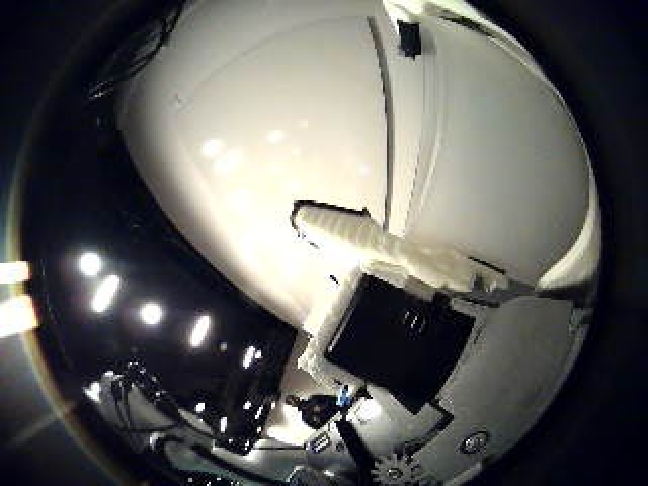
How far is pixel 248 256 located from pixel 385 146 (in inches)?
67.66

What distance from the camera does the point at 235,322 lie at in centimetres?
320.2

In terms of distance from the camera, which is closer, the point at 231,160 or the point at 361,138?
the point at 361,138

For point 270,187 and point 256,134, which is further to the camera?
point 270,187

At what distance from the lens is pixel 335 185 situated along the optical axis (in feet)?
2.536

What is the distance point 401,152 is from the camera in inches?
21.84

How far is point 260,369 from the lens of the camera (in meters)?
3.689

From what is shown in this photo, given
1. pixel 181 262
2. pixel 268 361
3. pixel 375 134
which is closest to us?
pixel 375 134

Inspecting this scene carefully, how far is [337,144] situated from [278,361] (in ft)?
20.335

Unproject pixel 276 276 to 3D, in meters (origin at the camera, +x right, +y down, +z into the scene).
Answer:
(-0.581, 0.472, 1.901)

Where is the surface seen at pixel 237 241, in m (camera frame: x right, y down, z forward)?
(-0.908, 0.025, 1.543)

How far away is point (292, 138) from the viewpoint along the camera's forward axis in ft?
2.093

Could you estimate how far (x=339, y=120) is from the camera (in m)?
0.528

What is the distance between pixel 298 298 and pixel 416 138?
2428 millimetres

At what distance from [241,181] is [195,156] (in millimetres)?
466

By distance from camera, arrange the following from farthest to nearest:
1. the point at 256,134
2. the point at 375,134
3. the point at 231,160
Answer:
1. the point at 231,160
2. the point at 256,134
3. the point at 375,134

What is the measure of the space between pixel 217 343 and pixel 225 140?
4056mm

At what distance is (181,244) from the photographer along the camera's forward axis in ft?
7.104

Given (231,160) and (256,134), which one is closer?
(256,134)

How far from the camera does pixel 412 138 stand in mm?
495

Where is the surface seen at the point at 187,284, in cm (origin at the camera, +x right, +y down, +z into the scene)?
(-258.5, 86.4, 228.1)

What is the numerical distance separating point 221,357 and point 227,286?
1.878 m

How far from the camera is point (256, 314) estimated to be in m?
3.736
